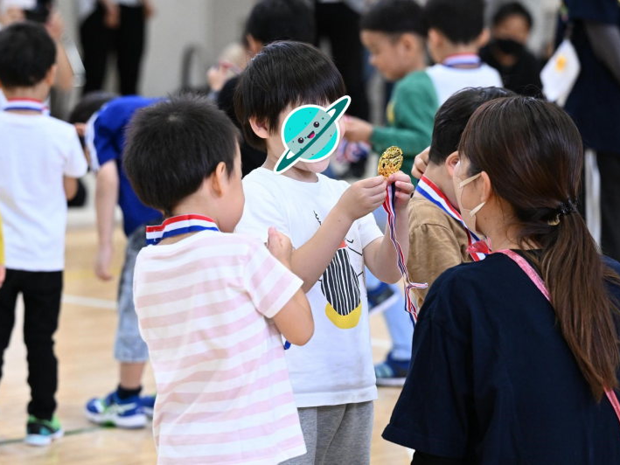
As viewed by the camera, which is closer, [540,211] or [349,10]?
[540,211]

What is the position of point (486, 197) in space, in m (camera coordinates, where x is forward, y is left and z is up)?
(2.83, -0.28, 0.06)

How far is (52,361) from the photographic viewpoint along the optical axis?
19.5 feet

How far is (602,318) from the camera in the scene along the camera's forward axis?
2654 millimetres

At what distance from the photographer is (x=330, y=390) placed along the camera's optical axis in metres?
3.39

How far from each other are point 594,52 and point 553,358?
5.16 metres

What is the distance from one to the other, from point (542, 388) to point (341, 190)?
46.0 inches

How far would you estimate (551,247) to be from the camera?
8.94ft

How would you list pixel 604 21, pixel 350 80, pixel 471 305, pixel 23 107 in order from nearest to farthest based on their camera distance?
pixel 471 305 → pixel 23 107 → pixel 604 21 → pixel 350 80

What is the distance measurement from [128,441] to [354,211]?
3096 mm

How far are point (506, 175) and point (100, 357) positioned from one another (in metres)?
5.32

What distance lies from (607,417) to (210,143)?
0.82m

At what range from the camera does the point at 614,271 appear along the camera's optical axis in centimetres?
281

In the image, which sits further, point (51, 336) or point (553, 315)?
point (51, 336)

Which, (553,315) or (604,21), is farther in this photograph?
(604,21)

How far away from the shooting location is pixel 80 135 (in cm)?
673

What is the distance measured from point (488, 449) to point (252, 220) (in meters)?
0.91

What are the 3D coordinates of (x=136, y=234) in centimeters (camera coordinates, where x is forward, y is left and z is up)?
(629, 61, -1)

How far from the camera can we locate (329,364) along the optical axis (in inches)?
134

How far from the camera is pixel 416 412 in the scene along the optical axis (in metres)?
2.66

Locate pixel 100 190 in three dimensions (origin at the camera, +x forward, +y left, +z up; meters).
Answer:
(6.36, 0.74, 0.15)

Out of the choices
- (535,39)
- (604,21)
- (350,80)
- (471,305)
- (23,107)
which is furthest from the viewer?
(535,39)

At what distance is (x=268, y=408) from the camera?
294 centimetres
